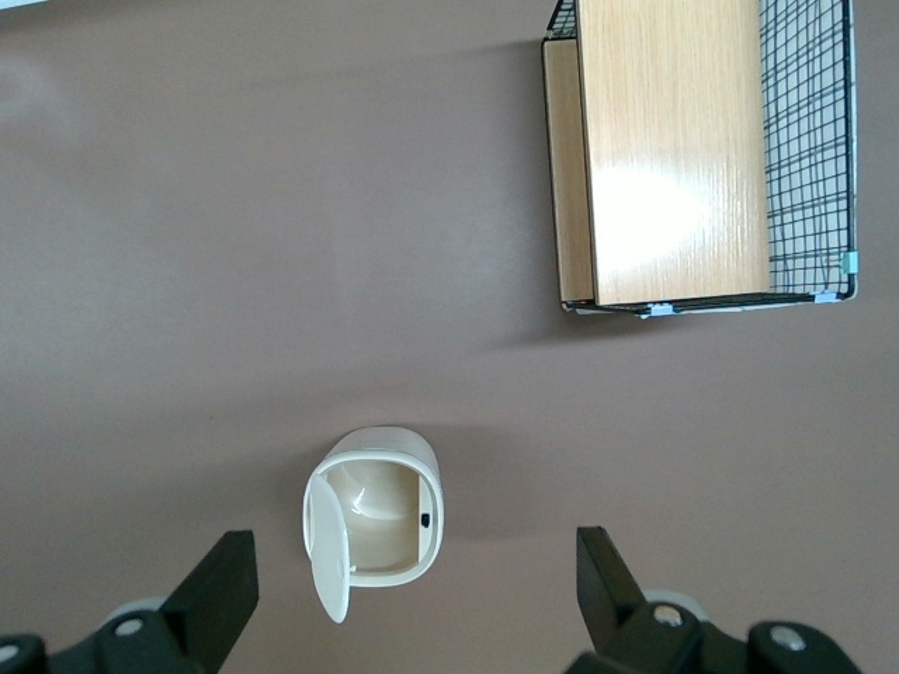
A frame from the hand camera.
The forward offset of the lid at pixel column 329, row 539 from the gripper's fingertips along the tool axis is 33.0cm.
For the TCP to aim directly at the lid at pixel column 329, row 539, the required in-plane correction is 11.0cm to the left and 18.0cm down.
